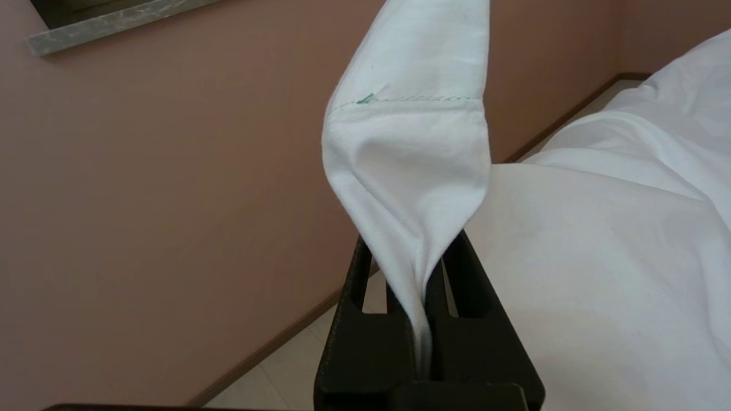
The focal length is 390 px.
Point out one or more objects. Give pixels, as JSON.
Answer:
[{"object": "duvet", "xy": [407, 141]}]

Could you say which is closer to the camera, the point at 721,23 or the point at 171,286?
the point at 171,286

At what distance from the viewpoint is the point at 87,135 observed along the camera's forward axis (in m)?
0.855

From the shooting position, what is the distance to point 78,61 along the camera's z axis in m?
0.812

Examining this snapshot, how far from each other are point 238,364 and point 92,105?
83.5cm

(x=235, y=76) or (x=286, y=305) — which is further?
(x=286, y=305)

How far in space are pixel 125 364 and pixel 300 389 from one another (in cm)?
46.8

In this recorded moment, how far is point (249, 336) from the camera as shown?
1235 mm

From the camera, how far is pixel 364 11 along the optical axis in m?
1.146

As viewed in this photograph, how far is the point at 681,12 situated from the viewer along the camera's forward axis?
1984 mm

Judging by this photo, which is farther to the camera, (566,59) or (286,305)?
(566,59)

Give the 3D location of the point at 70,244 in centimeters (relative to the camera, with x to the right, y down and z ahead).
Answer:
(-66.7, 8.9, 88.7)

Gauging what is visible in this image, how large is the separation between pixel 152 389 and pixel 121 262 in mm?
397

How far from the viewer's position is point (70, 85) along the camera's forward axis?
0.815 metres

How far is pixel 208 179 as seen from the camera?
1.033 metres

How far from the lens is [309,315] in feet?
4.366

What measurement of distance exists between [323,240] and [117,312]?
604 millimetres

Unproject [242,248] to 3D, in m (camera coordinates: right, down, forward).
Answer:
(-0.359, 0.124, 1.143)
